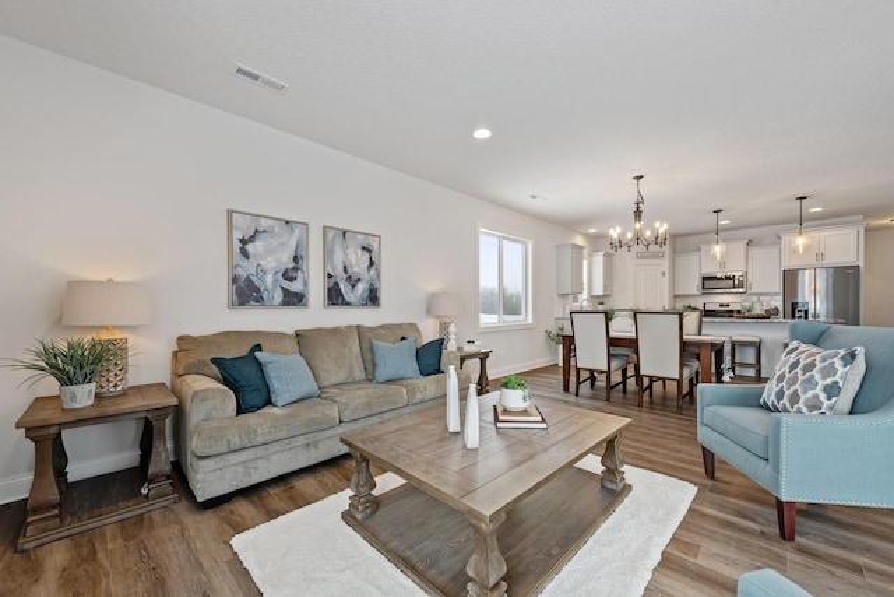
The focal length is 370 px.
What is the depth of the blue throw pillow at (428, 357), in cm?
370.7
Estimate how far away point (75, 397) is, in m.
2.059
